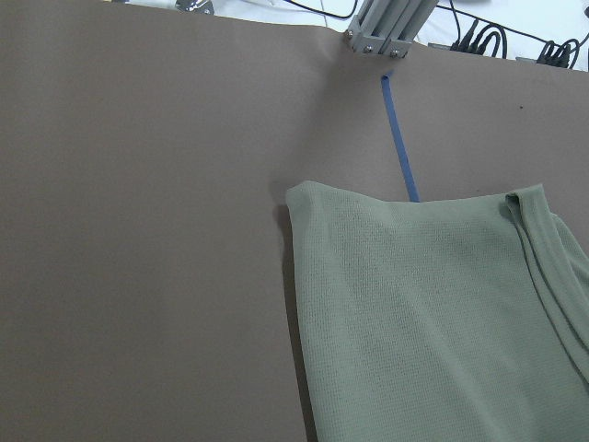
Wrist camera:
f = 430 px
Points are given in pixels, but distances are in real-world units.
From the spot at (x=137, y=31) to the spot at (x=95, y=96) it is 8.5 cm.
The distance between the camera and the spot at (x=348, y=22) comes out to 65.6 cm.
A string stretched from the spot at (x=40, y=191) to the spot at (x=348, y=22) would measure 52.1 cm.
Of the spot at (x=95, y=96) and the spot at (x=539, y=179), the one in front from the camera's view is the spot at (x=95, y=96).
